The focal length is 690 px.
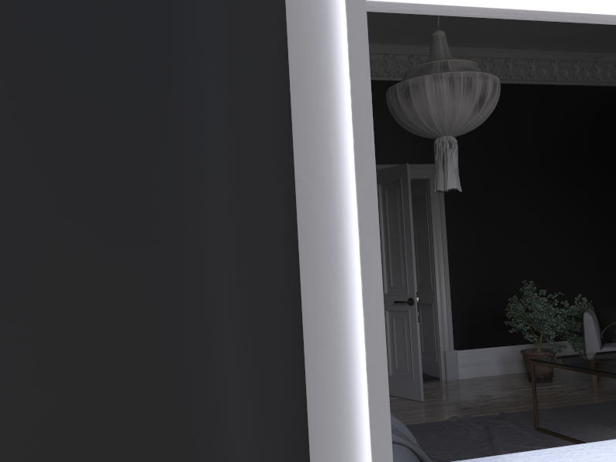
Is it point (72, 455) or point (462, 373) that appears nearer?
point (72, 455)

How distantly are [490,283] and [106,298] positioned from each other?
7.70 meters

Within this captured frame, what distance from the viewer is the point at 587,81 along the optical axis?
29.4ft

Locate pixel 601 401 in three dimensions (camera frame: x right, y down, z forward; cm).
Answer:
(272, 158, 649)

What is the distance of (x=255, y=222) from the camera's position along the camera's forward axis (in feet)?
3.78

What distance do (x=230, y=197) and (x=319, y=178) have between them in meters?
0.17

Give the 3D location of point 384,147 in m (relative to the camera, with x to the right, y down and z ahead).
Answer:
(0.88, -0.96, 8.04)

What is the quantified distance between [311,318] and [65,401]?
0.40 m

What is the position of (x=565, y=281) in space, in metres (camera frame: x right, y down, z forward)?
(3.19, 0.63, 8.66)

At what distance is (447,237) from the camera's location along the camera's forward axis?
821 cm

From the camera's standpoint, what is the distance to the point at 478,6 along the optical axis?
1321 millimetres

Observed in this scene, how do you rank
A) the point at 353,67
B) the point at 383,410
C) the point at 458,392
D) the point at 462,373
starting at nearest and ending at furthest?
1. the point at 383,410
2. the point at 353,67
3. the point at 458,392
4. the point at 462,373

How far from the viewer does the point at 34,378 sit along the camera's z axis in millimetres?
1030

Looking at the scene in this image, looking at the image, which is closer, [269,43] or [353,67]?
[353,67]

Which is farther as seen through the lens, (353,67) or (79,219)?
(79,219)

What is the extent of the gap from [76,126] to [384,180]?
6.30m

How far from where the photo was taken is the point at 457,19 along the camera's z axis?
7.33 metres

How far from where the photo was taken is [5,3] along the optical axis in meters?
1.06

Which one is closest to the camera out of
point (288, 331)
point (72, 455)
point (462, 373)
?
point (72, 455)

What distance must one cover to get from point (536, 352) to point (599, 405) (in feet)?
4.24

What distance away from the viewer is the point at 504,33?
7.88 m

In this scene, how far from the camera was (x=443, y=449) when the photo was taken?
198 inches

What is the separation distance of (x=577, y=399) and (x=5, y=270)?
655 centimetres
